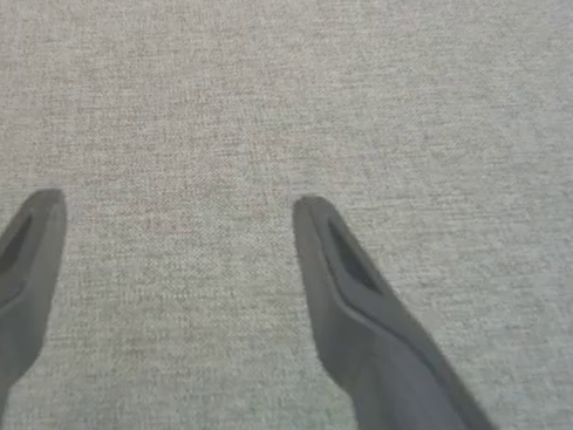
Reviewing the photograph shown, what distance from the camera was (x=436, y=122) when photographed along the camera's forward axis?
17.9 centimetres

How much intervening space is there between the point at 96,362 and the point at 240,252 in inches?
1.68

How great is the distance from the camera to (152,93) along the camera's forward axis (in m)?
0.17

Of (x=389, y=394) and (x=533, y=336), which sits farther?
(x=533, y=336)

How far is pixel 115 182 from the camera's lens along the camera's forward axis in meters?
0.15

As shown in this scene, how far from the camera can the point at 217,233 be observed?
5.74 inches

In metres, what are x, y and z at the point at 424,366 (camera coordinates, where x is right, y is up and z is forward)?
(0.017, -0.019, 0.082)

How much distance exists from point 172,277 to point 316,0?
4.80 inches

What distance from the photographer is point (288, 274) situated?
142mm

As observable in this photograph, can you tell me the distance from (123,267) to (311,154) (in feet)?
0.20

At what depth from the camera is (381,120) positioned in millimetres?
177

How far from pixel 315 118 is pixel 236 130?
0.079 ft

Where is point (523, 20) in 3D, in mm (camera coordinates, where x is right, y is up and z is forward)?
(81, 68, 215)

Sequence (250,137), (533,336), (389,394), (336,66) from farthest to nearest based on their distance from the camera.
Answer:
(336,66)
(250,137)
(533,336)
(389,394)

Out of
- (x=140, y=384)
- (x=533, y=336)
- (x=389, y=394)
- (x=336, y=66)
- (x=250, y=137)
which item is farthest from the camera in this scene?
(x=336, y=66)

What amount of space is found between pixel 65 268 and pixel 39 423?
0.04 m

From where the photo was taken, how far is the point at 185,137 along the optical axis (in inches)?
6.40

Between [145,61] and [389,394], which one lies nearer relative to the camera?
[389,394]

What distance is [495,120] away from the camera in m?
0.18

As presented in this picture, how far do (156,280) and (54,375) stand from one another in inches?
1.22

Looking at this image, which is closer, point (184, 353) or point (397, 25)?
point (184, 353)

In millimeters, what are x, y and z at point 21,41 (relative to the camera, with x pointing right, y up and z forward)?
(-89, 59, 180)

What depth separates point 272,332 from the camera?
0.437 ft
